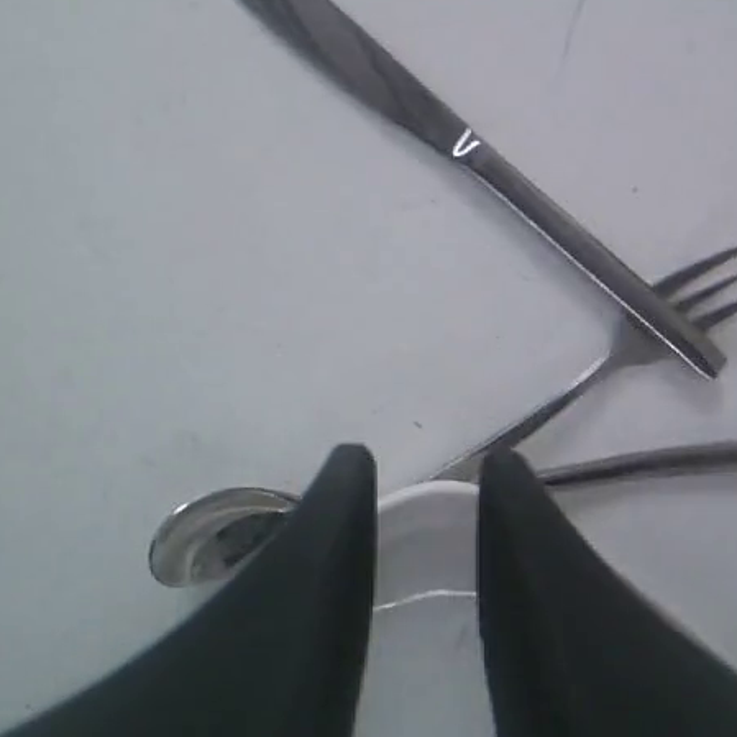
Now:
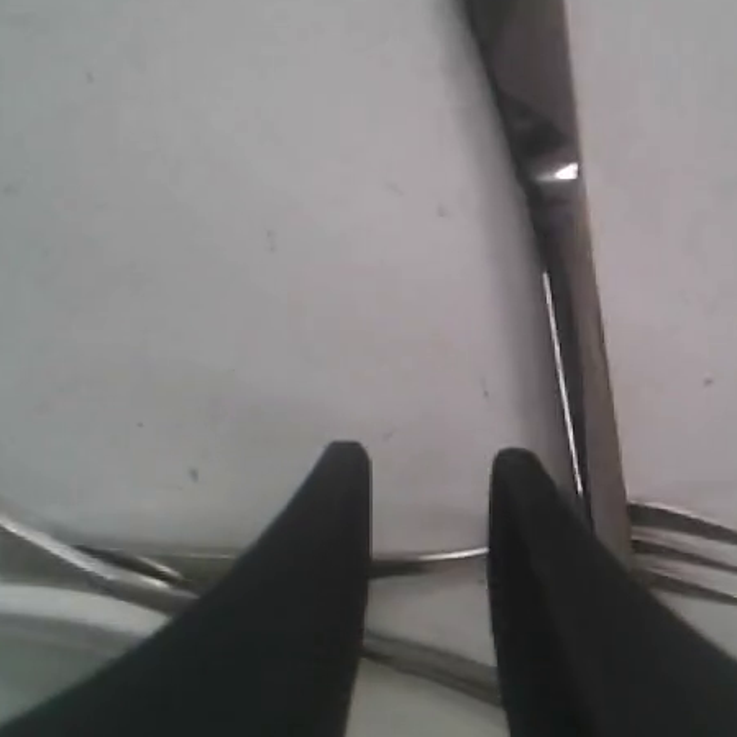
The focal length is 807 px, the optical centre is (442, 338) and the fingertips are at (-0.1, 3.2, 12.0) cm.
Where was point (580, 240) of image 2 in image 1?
[505, 166]
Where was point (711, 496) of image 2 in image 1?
[693, 238]
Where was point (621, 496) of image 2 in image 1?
[641, 286]
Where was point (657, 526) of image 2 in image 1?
[679, 286]
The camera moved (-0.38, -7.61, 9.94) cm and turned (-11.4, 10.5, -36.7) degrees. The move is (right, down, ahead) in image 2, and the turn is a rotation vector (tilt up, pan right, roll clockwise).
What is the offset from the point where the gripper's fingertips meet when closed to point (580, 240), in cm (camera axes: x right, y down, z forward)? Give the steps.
Match in image 1: (505, 166)
Lens distortion: small
Without the rotation = (505, 166) rotated by (11.4, -10.5, 36.7) degrees = (512, 32)
Shift in y = 32 - 240 = -208 px
Pixels from centre = 32 - 338 = -306 px
Depth = (focal length * move down - pixels from centre * move ahead) / shift = (807 * (-7.61) - (-306) * 9.94) / (-208) = (-6141.27 - (-3041.64)) / (-208) = -3099.63 / (-208) = 14.9 cm
Right of the camera = (x - centre x) * depth / focal length = (580 - 442) * 14.9 / 807 = 2.5 cm
Down from the camera = (y - centre y) * depth / focal length = (240 - 338) * 14.9 / 807 = -1.8 cm
Offset = (right, down, depth) - fingertips = (2.5, -1.8, 14.9) - (-0.1, 3.2, 12.0) = (2.6, -5.0, 2.9) cm
Between the fingers? no
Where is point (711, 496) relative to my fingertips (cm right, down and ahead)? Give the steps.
Match in image 1: (693, 238)
Lens distortion: small
Without the rotation = (693, 238) rotated by (11.4, -10.5, 36.7) degrees = (610, 213)
Shift in y = 213 - 496 = -283 px
Pixels from centre = 213 - 338 = -125 px
Depth = (focal length * move down - pixels from centre * move ahead) / shift = (807 * (-7.61) - (-125) * 9.94) / (-283) = (-6141.27 - (-1242.5)) / (-283) = -4898.77 / (-283) = 17.3 cm
Right of the camera = (x - centre x) * depth / focal length = (711 - 442) * 17.3 / 807 = 5.8 cm
Down from the camera = (y - centre y) * depth / focal length = (496 - 338) * 17.3 / 807 = 3.4 cm
Offset = (right, down, depth) - fingertips = (5.8, 3.4, 17.3) - (-0.1, 3.2, 12.0) = (5.9, 0.2, 5.3) cm
Between the fingers? no
